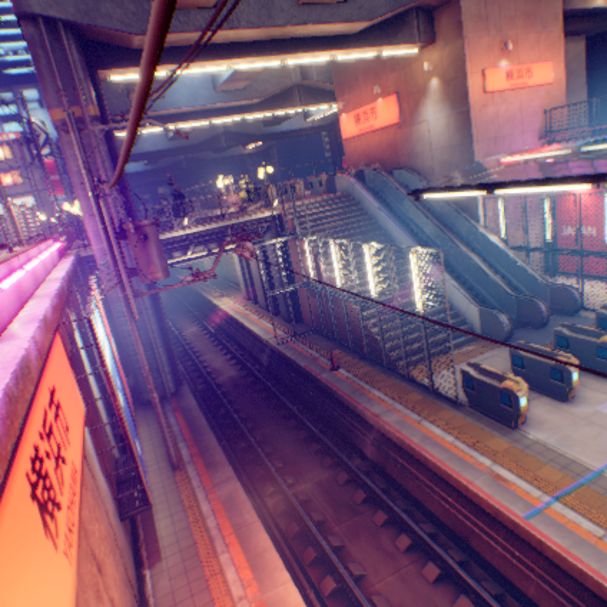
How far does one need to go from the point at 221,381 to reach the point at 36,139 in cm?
2168

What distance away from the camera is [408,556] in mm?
10570

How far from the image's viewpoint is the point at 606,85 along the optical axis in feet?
91.3

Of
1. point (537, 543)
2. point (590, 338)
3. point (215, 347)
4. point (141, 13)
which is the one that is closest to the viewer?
point (537, 543)

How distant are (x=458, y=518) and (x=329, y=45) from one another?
18.8 meters

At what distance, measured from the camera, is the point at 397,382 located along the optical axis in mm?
16109

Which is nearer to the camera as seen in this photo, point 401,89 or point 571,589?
point 571,589

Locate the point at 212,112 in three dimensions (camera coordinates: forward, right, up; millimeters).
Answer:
(31651, -6255, 13222)

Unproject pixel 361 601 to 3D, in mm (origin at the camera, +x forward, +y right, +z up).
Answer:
(9496, 1207, -6158)

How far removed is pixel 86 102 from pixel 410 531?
1659 centimetres

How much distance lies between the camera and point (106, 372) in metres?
9.28

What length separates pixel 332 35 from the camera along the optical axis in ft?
64.2

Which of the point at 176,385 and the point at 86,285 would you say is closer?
the point at 176,385

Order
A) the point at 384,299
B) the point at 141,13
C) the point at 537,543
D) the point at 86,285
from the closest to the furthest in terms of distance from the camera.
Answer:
the point at 537,543
the point at 141,13
the point at 384,299
the point at 86,285

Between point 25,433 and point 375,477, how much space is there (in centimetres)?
1104

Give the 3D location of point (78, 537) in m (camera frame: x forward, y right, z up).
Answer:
(4.98, -2.42, -2.52)

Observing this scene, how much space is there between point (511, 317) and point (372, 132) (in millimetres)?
15055

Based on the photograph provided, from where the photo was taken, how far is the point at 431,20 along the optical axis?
2157 centimetres

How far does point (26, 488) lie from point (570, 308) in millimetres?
19945

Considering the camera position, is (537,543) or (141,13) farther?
(141,13)

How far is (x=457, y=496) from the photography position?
11143mm

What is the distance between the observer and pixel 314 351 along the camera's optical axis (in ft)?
67.3

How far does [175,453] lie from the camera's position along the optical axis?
532 inches
